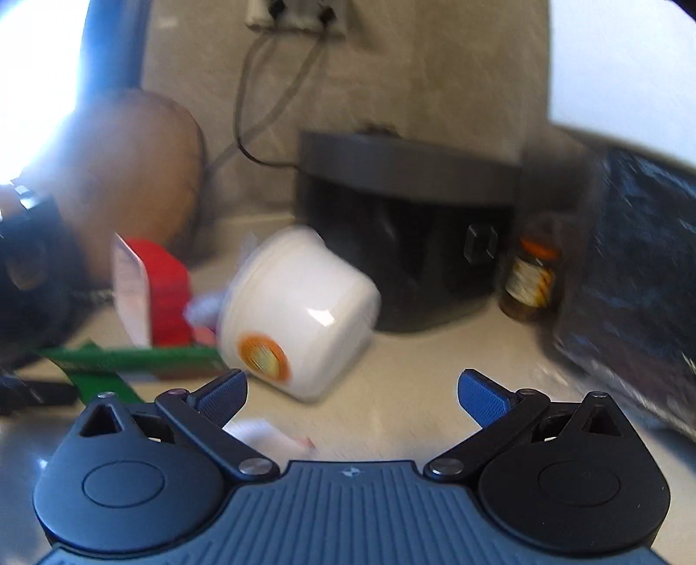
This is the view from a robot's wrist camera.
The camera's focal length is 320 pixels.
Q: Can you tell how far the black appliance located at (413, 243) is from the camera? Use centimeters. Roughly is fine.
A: Around 33 centimeters.
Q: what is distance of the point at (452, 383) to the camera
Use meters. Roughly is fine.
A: Around 0.32 meters.
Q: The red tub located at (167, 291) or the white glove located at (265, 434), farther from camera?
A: The red tub.
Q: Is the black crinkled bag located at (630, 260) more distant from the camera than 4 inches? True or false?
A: True.
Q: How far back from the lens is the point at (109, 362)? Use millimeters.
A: Around 228 millimeters.
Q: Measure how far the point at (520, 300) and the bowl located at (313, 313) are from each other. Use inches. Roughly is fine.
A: Around 13 inches.
